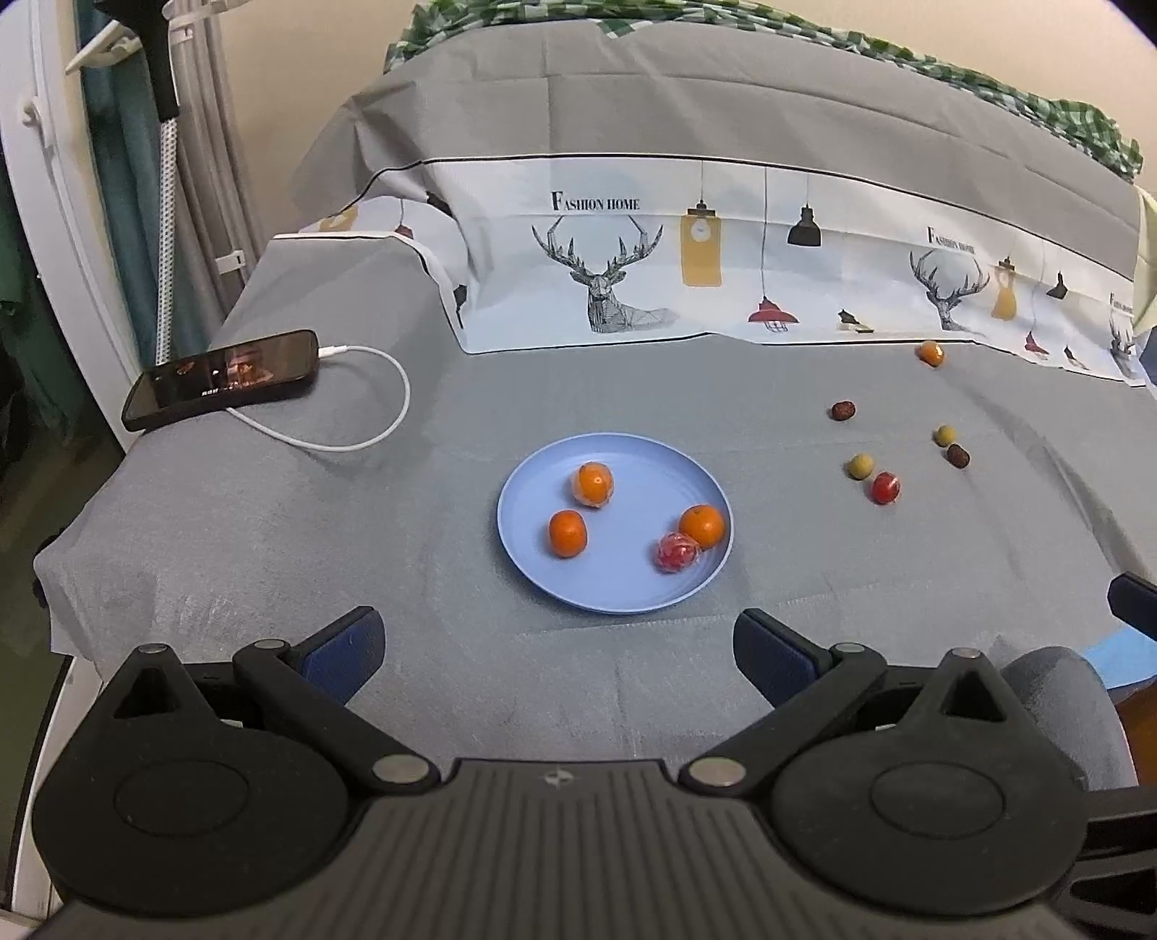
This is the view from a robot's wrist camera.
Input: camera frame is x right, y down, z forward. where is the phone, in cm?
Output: (-25.2, -7.8, 33.4)
